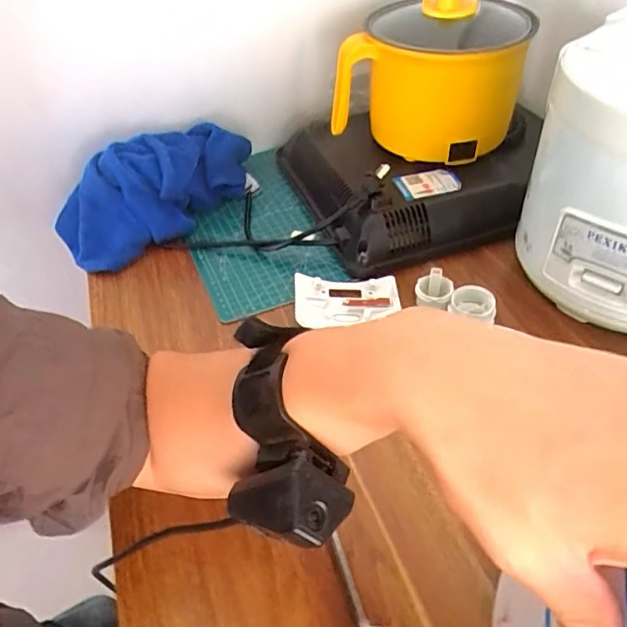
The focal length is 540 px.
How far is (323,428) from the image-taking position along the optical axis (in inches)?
9.93

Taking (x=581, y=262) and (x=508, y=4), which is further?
(x=508, y=4)

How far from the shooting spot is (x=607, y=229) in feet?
1.31

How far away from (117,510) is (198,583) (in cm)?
8.6

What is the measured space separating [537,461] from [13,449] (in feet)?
0.79

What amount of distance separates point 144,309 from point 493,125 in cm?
44.7

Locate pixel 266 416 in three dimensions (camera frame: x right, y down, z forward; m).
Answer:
(-0.022, 0.049, 0.256)

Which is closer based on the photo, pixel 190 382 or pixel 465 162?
pixel 190 382

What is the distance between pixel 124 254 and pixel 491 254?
0.41 meters

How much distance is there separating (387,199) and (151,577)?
389 mm

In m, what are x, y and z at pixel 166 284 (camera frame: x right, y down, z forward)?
(-0.158, -0.032, 0.581)

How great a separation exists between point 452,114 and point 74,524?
0.56 meters

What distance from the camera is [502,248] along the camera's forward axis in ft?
1.87

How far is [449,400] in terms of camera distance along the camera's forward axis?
18.4cm

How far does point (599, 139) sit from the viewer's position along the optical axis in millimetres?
405

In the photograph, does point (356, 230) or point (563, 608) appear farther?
point (356, 230)

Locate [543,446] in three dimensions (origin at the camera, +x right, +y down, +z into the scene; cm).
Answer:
(7.0, 4.1, 16.5)

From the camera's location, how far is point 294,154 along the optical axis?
28.00 inches

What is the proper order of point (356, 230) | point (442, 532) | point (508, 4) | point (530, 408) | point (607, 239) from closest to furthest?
point (530, 408) < point (442, 532) < point (607, 239) < point (356, 230) < point (508, 4)

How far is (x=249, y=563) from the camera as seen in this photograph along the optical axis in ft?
1.16

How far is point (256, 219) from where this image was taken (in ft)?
2.10

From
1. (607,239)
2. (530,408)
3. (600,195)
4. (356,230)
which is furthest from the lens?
(356,230)

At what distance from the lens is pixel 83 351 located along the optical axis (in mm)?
302
